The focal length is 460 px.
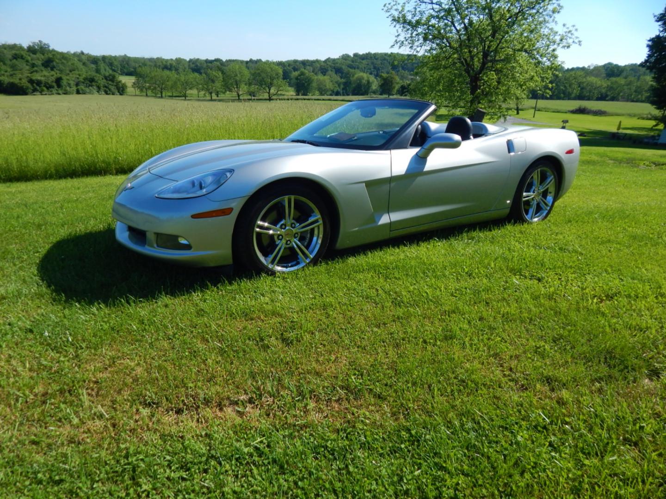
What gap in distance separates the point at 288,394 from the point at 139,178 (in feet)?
7.55

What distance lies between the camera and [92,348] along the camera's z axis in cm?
239

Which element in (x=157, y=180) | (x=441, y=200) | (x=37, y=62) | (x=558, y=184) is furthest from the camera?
(x=37, y=62)

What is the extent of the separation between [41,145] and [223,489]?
32.9 feet

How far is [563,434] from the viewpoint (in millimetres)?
1848

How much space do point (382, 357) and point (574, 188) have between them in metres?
6.33

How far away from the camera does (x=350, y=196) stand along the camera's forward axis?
3430mm

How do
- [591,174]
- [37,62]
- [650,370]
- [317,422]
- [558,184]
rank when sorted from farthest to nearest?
[37,62] > [591,174] > [558,184] > [650,370] > [317,422]

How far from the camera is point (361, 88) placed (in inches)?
2046

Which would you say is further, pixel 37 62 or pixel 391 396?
pixel 37 62

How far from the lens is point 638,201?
6355mm

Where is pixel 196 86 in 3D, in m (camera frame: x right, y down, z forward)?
(-18.51, -22.08, 61.81)

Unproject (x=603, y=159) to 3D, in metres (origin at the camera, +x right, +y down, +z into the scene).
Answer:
(8.37, -2.80, 14.14)

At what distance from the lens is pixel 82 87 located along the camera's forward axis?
5116 centimetres

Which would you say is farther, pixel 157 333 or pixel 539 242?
pixel 539 242

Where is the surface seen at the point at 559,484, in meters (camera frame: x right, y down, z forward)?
(0.80, 0.83, 1.60)

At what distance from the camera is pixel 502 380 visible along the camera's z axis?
2.17 m

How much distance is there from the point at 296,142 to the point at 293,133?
12.5 inches

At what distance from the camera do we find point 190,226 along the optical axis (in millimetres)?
2939

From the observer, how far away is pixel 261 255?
3.22 m

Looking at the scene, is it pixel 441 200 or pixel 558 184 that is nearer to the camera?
pixel 441 200

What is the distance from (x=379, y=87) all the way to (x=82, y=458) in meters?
53.1

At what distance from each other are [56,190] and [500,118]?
23.3m
